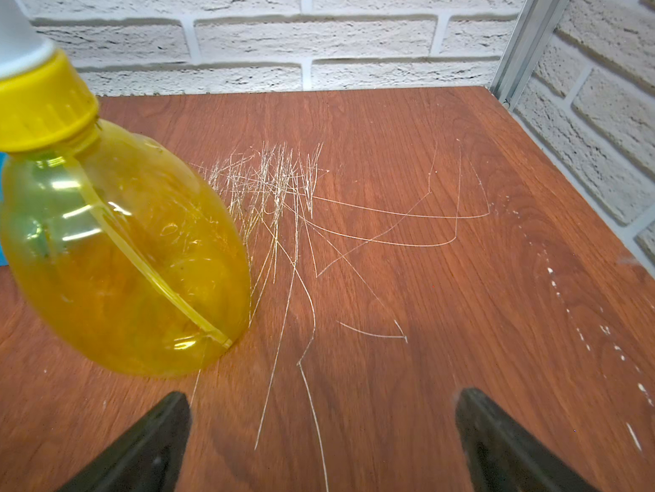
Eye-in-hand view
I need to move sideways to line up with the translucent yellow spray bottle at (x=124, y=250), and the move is 0.075m left.
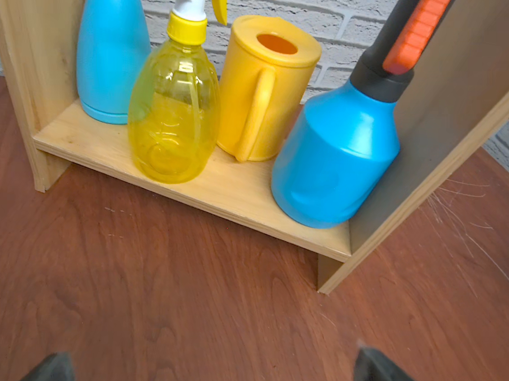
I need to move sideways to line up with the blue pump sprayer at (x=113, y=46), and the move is 0.099m left.
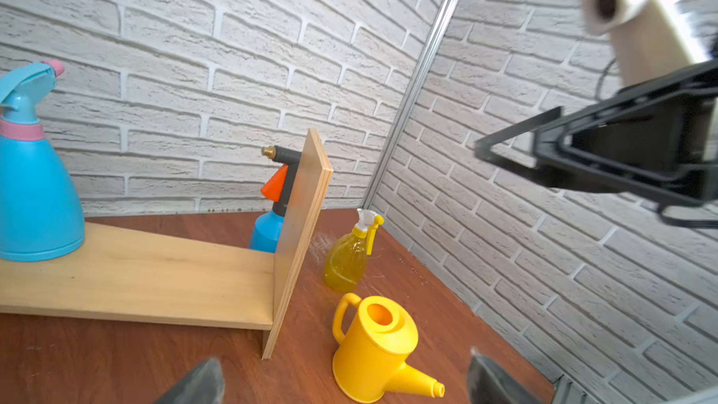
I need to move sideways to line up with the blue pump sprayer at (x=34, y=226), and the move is 0.350m left.
